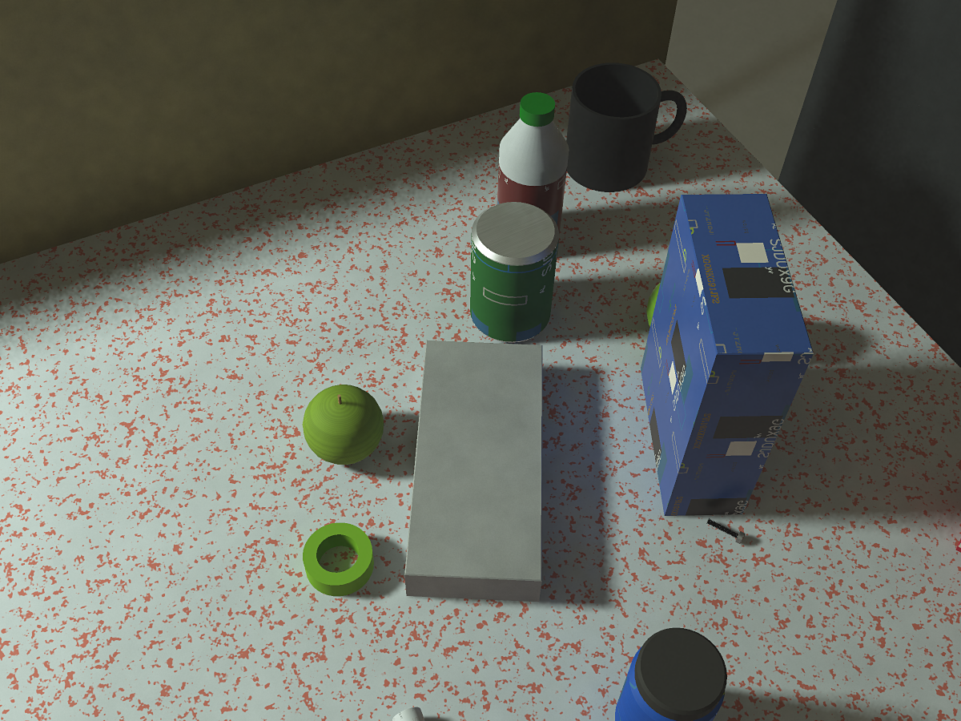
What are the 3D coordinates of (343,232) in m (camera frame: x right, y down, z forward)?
(-0.135, -0.125, 1.020)

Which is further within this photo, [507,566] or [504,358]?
[504,358]

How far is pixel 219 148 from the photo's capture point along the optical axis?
100.7 cm

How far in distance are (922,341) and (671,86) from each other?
0.412 m

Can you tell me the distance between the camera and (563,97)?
1.154m

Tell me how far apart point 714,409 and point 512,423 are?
18.6 cm

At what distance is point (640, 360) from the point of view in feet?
3.051

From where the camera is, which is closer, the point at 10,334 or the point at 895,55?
the point at 10,334

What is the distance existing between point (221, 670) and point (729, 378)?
0.415 meters

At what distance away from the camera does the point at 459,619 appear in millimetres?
776

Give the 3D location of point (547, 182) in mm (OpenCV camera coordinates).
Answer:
(59, -158, 923)

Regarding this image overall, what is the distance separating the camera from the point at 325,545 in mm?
801

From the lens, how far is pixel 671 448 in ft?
2.632

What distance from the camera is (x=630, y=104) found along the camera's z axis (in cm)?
107.0

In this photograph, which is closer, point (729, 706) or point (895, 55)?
point (729, 706)

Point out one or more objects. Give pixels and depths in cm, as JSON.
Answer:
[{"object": "box", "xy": [721, 353], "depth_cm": 66.7}, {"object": "bottle", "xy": [534, 159], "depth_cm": 90.6}]

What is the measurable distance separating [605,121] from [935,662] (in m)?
0.549

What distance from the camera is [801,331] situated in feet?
2.228
